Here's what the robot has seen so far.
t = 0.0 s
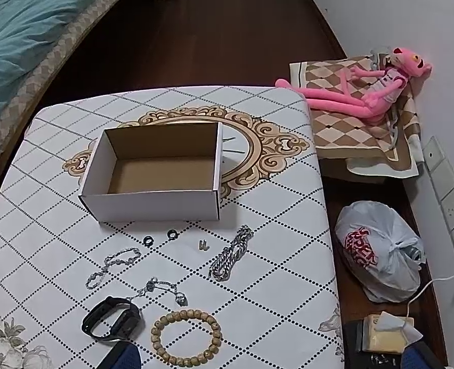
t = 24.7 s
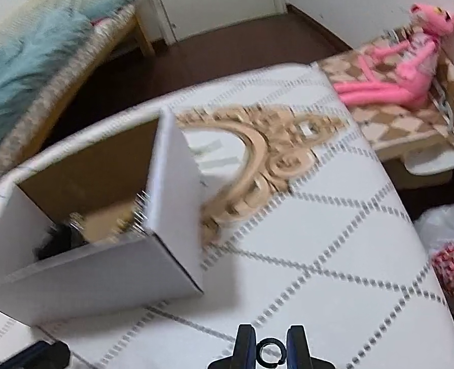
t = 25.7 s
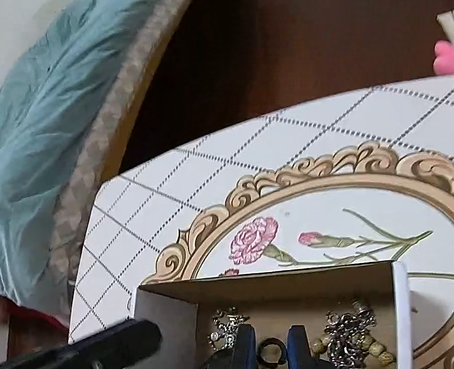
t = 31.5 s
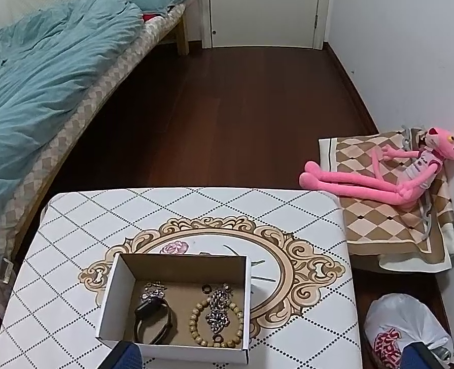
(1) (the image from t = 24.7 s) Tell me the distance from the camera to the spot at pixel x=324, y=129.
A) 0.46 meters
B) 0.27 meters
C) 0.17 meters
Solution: B)
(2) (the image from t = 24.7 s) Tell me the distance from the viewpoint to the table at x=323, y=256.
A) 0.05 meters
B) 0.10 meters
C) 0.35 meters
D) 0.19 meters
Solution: D)
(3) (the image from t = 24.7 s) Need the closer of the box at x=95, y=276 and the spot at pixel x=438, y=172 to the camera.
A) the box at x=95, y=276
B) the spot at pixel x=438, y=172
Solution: A)
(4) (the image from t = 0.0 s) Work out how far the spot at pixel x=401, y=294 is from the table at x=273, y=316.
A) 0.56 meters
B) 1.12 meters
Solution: A)
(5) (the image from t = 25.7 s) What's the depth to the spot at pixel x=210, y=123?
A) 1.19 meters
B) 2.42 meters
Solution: A)
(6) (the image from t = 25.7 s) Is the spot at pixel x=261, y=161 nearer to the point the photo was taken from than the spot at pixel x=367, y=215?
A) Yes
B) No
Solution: B)
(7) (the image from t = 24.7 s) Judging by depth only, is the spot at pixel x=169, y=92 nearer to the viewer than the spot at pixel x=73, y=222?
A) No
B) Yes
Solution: A)
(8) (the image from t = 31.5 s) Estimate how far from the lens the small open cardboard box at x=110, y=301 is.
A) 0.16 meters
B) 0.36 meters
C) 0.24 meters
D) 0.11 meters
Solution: B)
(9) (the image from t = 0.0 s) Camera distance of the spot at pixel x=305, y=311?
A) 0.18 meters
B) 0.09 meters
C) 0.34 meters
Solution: C)
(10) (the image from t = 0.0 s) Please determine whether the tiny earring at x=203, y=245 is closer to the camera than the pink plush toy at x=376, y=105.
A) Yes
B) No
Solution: A)
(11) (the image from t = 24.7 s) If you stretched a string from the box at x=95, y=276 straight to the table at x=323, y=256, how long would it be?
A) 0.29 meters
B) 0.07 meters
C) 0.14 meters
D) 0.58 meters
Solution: C)
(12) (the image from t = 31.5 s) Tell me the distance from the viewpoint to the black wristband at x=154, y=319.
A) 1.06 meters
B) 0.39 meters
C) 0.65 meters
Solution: B)
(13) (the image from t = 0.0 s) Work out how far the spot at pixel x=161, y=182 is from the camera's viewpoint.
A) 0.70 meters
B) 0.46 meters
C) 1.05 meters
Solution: B)
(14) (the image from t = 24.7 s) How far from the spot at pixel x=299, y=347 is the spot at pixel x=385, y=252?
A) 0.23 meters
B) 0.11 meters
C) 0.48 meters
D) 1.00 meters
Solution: B)
